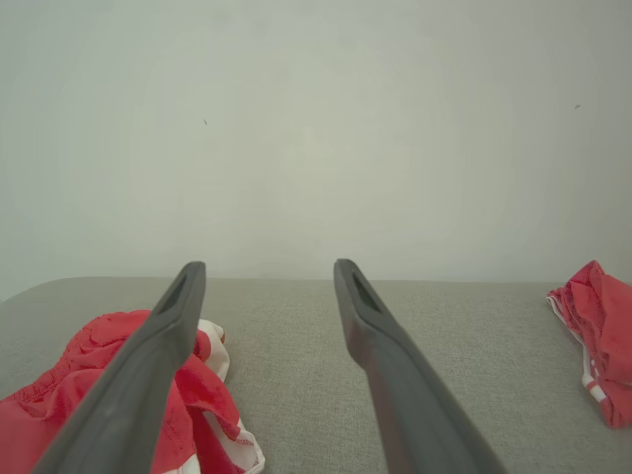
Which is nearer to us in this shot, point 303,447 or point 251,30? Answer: Point 303,447, I think.
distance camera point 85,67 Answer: Roughly 24.1 inches.
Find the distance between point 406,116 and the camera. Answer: About 21.2 inches from the camera.
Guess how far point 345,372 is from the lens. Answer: It's 11.4 inches away.
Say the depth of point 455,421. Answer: Estimated at 2.4 inches.
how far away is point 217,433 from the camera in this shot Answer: Its depth is about 7.9 inches.
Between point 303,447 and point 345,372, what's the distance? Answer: Straight line: 3.2 inches.
